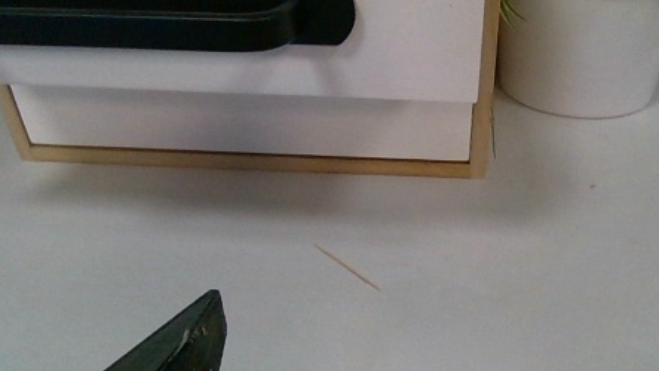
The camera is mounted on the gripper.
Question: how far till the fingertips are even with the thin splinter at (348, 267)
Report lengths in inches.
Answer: 7.8

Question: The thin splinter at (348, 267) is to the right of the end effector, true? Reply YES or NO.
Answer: NO

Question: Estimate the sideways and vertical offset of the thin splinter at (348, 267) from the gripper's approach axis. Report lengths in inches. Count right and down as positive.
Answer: -1.7, 6.1

